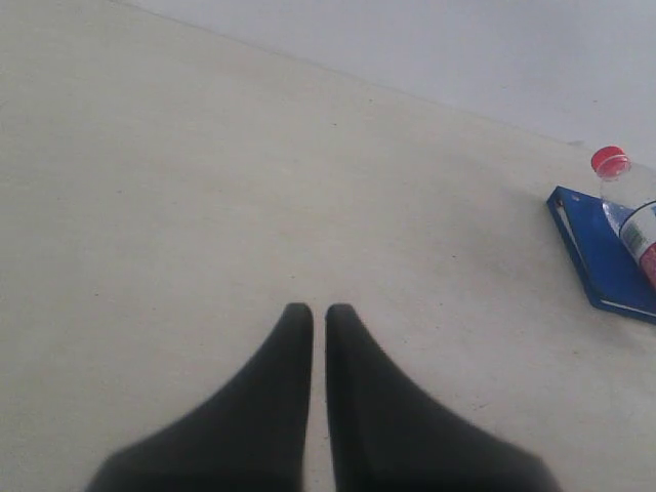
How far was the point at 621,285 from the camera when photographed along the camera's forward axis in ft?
1.368

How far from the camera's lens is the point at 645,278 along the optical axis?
43.6 cm

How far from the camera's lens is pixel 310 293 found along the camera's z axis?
1.086ft

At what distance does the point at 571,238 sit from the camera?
0.468 meters

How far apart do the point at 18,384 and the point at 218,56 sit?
40.9cm

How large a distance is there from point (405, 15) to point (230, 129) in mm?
263

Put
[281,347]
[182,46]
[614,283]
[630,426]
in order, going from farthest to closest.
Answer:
1. [182,46]
2. [614,283]
3. [630,426]
4. [281,347]

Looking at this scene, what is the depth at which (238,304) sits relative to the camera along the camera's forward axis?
12.08 inches

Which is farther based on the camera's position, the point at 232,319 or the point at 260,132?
the point at 260,132

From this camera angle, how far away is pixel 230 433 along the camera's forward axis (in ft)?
0.202

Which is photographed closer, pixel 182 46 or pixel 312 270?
pixel 312 270

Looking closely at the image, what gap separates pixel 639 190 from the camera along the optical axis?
0.619 m

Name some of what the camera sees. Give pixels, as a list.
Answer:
- bottle [636,220]

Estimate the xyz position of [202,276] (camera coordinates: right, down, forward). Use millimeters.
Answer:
(-77, 33, 316)

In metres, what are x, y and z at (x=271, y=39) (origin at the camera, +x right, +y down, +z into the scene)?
(-0.065, -0.219, 0.605)

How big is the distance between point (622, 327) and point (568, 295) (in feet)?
0.150

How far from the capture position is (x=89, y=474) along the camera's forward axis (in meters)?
0.217

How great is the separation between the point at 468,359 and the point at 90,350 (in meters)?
0.226
